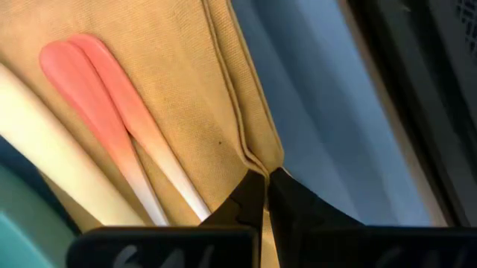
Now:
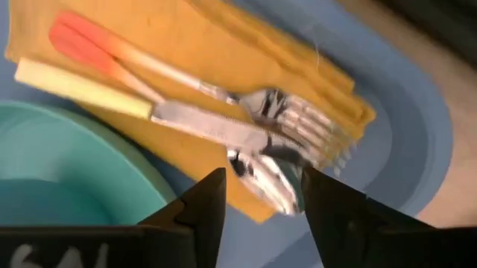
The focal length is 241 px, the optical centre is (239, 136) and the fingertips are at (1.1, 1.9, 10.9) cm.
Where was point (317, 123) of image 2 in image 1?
out of view
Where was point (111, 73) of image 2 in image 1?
[117, 155]
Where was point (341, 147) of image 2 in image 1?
out of view
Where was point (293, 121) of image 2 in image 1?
out of view
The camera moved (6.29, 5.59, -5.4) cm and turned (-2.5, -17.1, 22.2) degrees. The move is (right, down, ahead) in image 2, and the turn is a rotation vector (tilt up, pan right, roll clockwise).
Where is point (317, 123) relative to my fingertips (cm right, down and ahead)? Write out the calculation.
In image 1: out of view, so can't triangulate
Depth by eye ≈ 12.7 cm
Right of the camera = (x - centre x) * depth / focal length = (317 - 239) * 12.7 / 241 = 4.1 cm
Down from the camera = (y - centre y) * depth / focal length = (123 - 136) * 12.7 / 241 = -0.7 cm
Offset = (right, down, depth) - fingertips = (4.1, -0.7, 12.7) - (1.1, 1.9, 10.9) = (3.0, -2.6, 1.8) cm
Between the fingers? no
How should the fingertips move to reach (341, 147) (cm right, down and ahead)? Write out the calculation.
In image 1: out of view, so can't triangulate
Depth by eye ≈ 12.8 cm
Right of the camera = (x - centre x) * depth / focal length = (341 - 239) * 12.8 / 241 = 5.4 cm
Down from the camera = (y - centre y) * depth / focal length = (147 - 136) * 12.8 / 241 = 0.6 cm
Offset = (right, down, depth) - fingertips = (5.4, 0.6, 12.8) - (1.1, 1.9, 10.9) = (4.3, -1.3, 1.9) cm
Between the fingers? no
